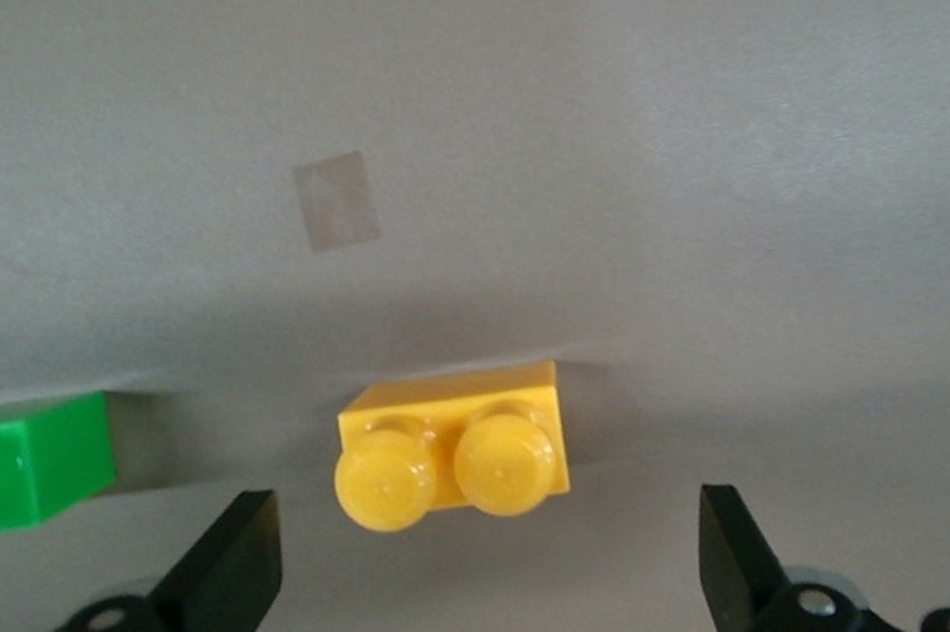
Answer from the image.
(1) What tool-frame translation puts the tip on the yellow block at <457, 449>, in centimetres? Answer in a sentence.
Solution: I'd say 1.1 centimeters to the left, 0.3 centimeters up and 2.3 centimeters forward.
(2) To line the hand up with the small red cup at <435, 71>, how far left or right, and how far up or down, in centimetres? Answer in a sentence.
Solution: This image doesn't seem to have a small red cup in it.
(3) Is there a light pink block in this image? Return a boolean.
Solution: false
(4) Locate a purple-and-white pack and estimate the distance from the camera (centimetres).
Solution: There isn't a purple-and-white pack in this view.
